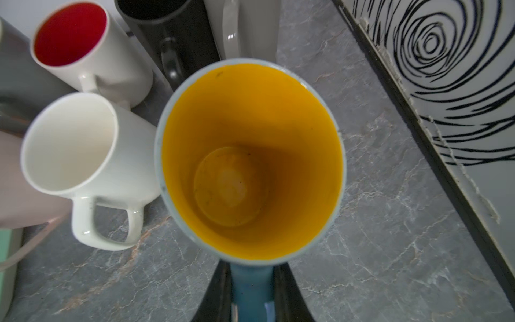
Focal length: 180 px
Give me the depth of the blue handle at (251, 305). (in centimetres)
7.6

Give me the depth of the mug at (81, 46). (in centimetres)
21.7

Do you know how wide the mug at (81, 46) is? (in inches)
3.0

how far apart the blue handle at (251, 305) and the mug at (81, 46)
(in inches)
12.2

